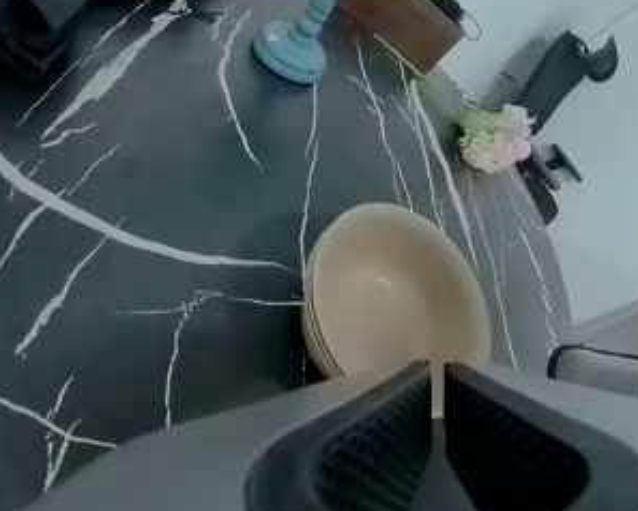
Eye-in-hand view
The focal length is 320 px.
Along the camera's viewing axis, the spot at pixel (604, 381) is 105 millimetres out.
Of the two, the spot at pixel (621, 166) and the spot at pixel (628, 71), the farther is the spot at pixel (621, 166).
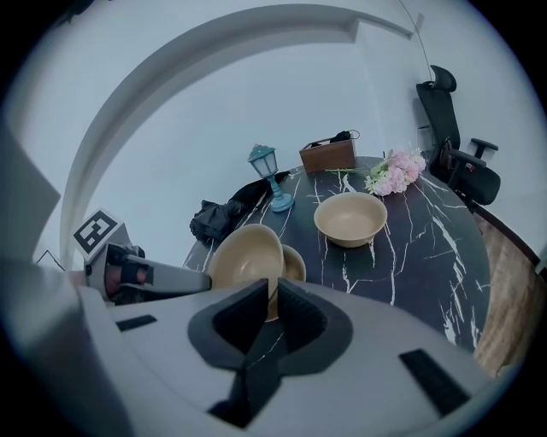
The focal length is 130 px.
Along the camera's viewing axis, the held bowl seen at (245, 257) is 175 millimetres out.
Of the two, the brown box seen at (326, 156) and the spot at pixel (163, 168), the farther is the spot at pixel (163, 168).
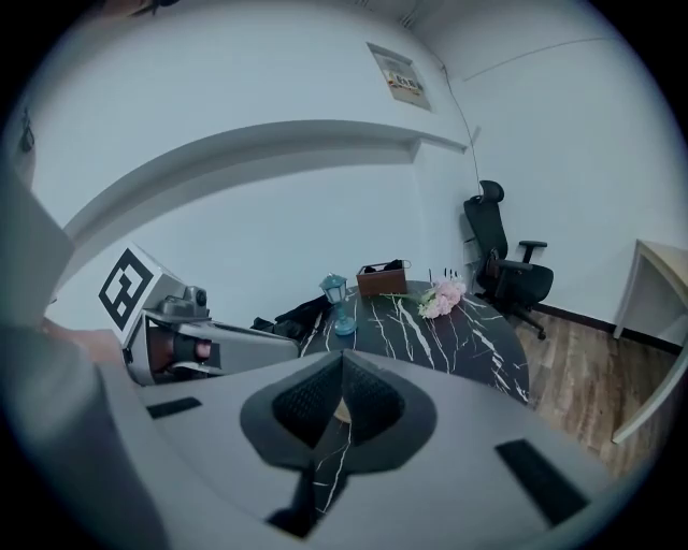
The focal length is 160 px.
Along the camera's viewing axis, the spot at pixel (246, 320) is 650 millimetres out.
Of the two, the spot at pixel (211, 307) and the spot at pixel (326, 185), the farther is the spot at pixel (326, 185).
